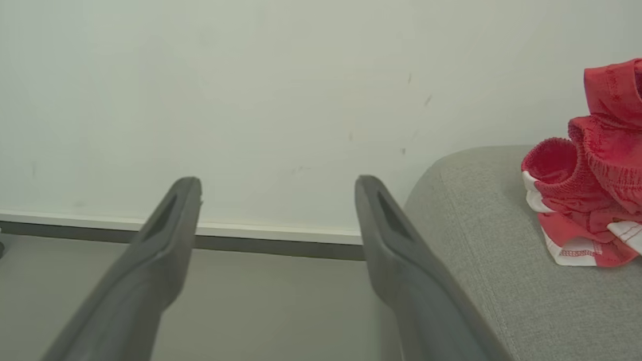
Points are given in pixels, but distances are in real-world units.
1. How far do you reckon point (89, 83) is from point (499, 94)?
72.0 centimeters
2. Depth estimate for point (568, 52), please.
59.5 centimeters
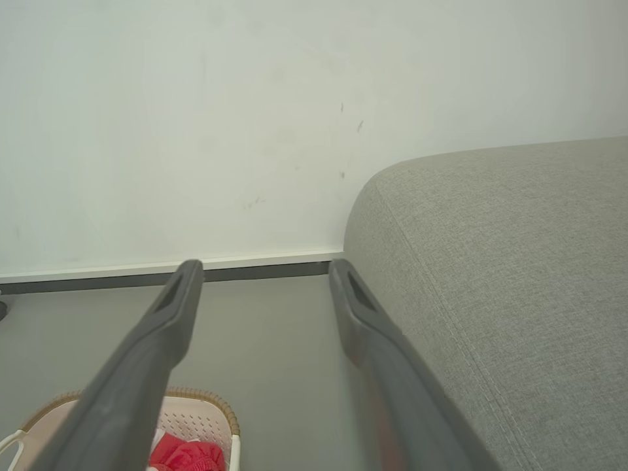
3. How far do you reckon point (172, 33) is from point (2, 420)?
76.8 centimeters
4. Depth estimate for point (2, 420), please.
48.4 centimeters
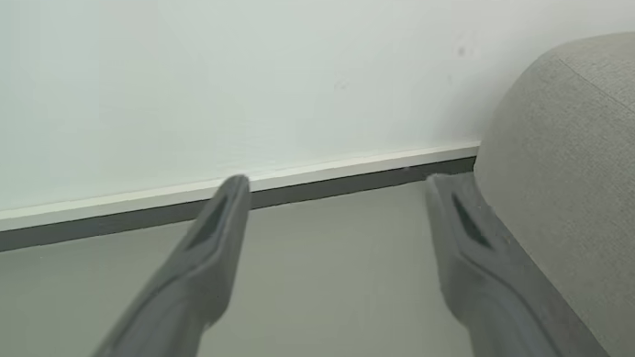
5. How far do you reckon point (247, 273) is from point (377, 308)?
19.3 centimeters
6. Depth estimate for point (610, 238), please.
44.5 centimeters
